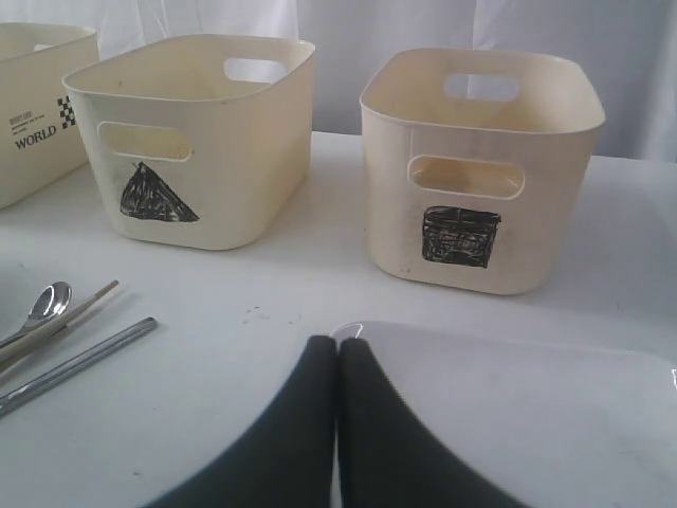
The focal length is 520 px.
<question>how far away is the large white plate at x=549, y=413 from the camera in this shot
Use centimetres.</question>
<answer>Measured from the camera, the large white plate at x=549, y=413 is 33.2 cm away.</answer>
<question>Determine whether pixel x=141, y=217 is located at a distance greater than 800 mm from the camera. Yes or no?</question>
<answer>No.</answer>
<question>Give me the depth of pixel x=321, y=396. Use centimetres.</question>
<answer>In this image, the depth of pixel x=321, y=396 is roughly 8.8 cm.</answer>
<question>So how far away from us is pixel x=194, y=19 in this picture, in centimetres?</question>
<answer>Pixel x=194, y=19 has a depth from the camera of 78.3 cm.</answer>
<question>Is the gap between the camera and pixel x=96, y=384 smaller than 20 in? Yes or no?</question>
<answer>Yes.</answer>
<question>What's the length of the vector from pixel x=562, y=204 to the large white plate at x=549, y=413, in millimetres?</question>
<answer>Straight-line distance, pixel x=562, y=204 to the large white plate at x=549, y=413: 141 mm.</answer>
